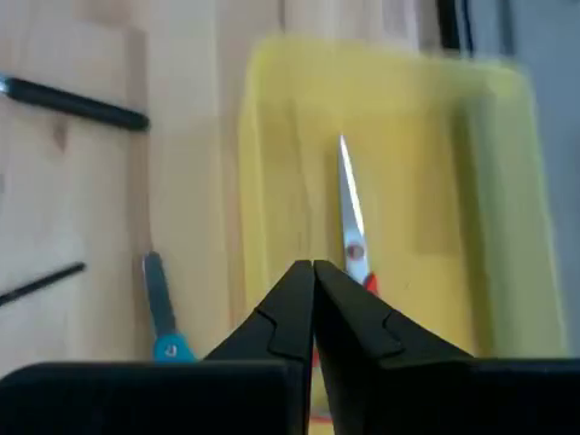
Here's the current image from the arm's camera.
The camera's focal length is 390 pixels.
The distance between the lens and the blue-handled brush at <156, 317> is 22 centimeters.
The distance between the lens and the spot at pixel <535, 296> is 26 centimeters.
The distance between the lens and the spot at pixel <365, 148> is 28 centimeters.
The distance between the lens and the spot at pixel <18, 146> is 21 centimeters.
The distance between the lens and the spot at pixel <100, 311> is 22 centimeters.
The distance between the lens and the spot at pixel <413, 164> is 30 centimeters.
